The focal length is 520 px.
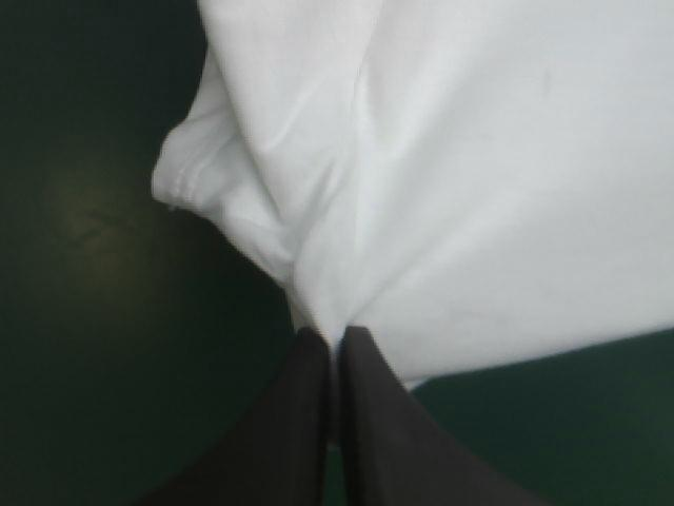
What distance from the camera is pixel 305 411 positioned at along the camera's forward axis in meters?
0.08

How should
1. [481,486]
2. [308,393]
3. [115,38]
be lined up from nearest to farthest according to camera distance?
1. [481,486]
2. [308,393]
3. [115,38]

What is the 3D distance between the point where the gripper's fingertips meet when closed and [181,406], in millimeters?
129

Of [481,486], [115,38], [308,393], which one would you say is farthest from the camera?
[115,38]

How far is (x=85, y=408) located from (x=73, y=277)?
0.06 metres

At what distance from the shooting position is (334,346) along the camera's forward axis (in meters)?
0.11

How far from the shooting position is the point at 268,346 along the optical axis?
0.22 meters

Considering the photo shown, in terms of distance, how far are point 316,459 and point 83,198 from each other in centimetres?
15.9

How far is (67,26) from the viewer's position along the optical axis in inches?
7.25

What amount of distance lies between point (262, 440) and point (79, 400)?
7.04 inches

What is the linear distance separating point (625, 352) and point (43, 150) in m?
0.25

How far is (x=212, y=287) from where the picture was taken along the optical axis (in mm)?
211

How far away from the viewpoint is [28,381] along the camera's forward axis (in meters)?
0.22

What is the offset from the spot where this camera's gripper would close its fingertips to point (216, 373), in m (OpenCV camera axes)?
(-0.050, 0.030, 0.099)

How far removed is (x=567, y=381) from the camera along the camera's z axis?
22.9 cm

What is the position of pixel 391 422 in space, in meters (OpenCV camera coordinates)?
(0.009, 0.029, 0.078)

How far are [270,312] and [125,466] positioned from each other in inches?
3.72

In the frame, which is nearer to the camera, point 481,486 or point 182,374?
point 481,486

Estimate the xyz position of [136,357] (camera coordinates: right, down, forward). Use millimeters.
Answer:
(-80, 54, 215)

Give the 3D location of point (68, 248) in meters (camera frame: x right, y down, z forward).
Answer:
(-0.102, 0.008, 0.203)

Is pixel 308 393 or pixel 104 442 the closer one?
pixel 308 393

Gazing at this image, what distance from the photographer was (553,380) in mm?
229

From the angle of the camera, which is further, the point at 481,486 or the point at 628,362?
the point at 628,362

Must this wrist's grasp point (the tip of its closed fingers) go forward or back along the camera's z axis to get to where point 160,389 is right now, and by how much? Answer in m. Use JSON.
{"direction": "forward", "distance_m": 0.098}

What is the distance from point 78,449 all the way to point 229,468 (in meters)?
0.20

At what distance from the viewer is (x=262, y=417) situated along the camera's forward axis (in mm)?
79

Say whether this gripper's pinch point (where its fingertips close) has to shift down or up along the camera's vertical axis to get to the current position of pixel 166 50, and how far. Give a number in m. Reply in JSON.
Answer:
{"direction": "up", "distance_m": 0.095}
